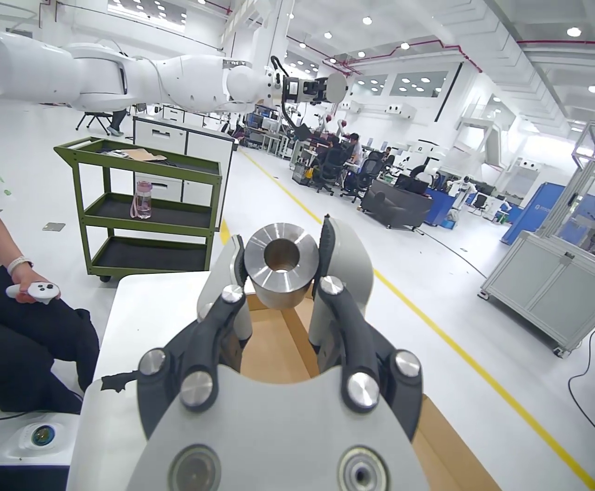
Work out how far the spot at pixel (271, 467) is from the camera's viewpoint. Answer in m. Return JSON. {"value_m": 0.04}
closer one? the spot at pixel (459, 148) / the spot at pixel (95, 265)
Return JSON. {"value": "spot at pixel (95, 265)"}
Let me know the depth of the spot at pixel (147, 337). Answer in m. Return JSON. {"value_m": 0.50}
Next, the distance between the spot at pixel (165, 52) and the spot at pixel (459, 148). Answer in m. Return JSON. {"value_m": 7.68}
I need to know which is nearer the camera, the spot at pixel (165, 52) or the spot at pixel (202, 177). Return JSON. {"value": "spot at pixel (202, 177)"}
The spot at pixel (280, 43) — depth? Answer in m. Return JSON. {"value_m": 3.86}
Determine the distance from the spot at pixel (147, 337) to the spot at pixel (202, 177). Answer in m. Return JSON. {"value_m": 0.79}
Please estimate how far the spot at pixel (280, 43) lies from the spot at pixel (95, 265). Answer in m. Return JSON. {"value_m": 4.62}
